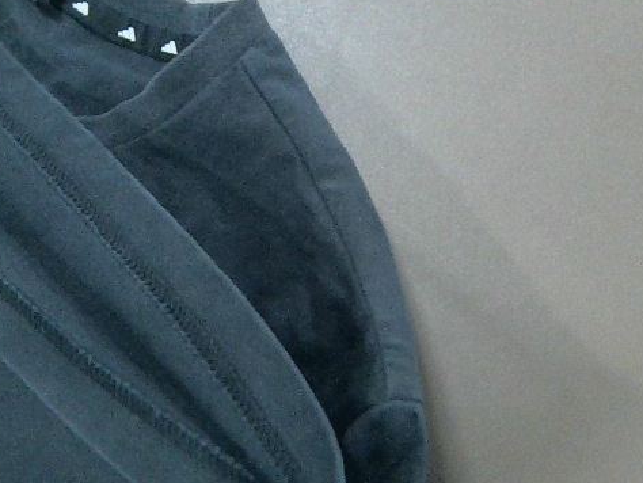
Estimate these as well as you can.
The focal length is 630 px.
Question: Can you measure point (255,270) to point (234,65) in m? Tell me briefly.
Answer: 0.071 meters or so.

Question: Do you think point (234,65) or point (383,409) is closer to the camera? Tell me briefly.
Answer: Point (383,409), by the look of it.

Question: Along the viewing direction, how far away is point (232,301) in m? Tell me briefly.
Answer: Roughly 0.183 meters.

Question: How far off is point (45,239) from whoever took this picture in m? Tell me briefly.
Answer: Its depth is about 0.199 meters.

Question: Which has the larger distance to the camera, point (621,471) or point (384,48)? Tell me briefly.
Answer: Point (384,48) is deeper.

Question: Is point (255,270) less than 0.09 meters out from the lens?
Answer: no

